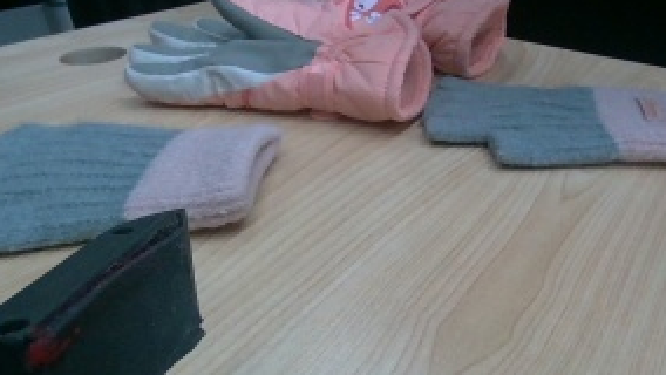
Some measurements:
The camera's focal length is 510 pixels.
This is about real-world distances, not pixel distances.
The distance of the point at column 463, row 127 from the point at column 610, row 85 is about 15.7 centimeters.
The camera sees the point at column 399, row 359 at a depth of 15.8 centimeters.
The point at column 12, row 266 sits 21.0 centimeters from the camera.
From the camera's viewpoint, the closer of the point at column 463, row 127 and the point at column 622, row 22 is the point at column 463, row 127.
